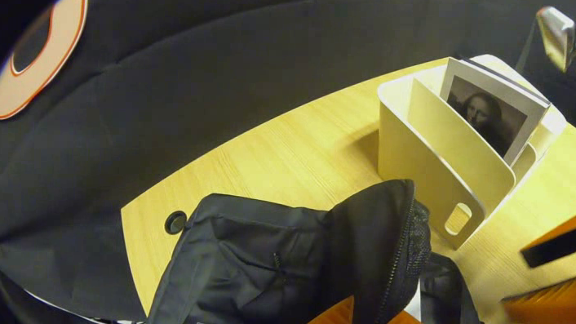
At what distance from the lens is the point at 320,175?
501 mm

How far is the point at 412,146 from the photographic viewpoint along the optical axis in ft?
1.06

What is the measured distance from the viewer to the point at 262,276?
31.6 cm

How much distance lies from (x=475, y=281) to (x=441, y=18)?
2.226 ft

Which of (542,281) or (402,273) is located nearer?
(402,273)

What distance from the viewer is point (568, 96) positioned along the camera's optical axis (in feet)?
1.87

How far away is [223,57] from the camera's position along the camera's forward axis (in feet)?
1.48

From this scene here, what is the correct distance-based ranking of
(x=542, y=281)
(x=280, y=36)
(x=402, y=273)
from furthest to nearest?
(x=280, y=36)
(x=542, y=281)
(x=402, y=273)

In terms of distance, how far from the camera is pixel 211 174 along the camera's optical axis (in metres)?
0.58

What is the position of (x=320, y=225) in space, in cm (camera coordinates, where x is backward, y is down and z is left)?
(-33.8, 9.6, -4.2)

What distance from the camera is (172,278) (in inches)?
12.36

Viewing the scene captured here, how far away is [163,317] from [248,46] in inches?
20.37

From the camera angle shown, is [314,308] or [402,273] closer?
[402,273]

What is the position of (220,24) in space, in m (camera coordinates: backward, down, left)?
(-0.391, -0.272, 0.135)

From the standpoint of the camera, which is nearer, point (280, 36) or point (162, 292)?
point (162, 292)

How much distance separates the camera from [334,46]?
21.42 inches

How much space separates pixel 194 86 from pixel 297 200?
0.32 meters

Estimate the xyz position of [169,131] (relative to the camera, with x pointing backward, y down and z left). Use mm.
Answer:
(-518, -80, 257)

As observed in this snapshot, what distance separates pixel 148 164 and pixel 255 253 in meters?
0.38

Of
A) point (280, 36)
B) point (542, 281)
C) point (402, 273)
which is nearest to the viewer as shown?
point (402, 273)

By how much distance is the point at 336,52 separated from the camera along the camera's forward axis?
0.56m

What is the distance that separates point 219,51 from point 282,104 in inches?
9.47

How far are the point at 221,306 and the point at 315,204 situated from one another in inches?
10.06
